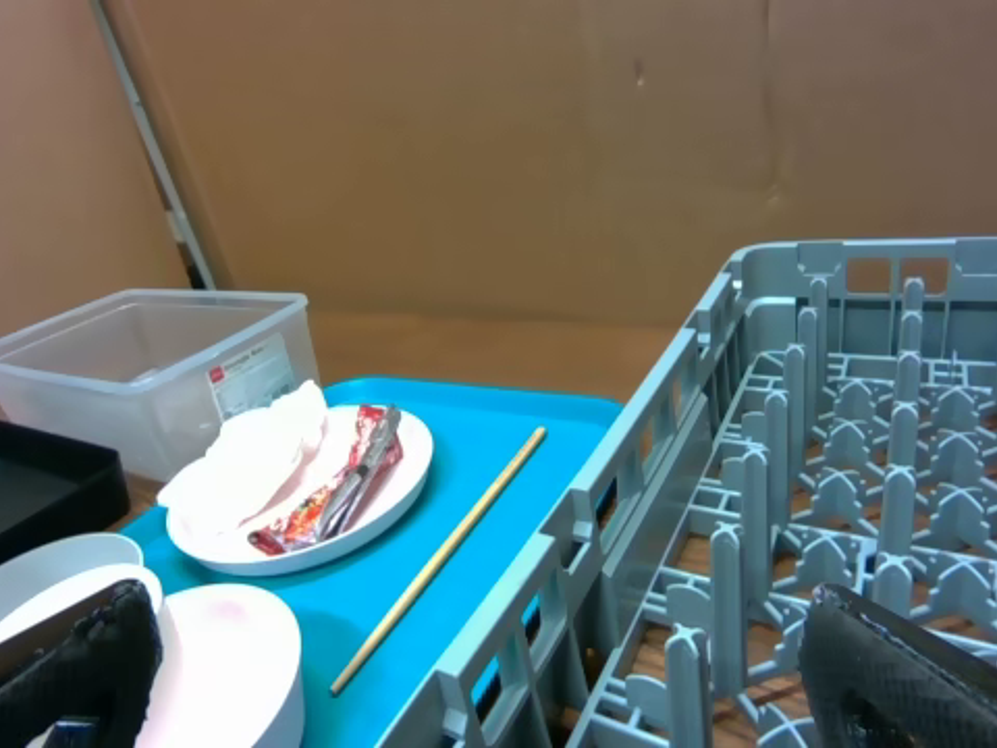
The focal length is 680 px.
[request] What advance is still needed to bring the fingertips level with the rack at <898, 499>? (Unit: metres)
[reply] 0.199
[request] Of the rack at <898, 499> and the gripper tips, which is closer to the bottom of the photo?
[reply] the gripper tips
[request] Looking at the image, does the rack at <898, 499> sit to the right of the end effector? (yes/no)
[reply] yes
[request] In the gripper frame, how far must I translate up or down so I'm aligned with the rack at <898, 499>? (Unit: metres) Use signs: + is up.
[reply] -0.120
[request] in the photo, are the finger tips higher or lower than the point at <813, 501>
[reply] lower
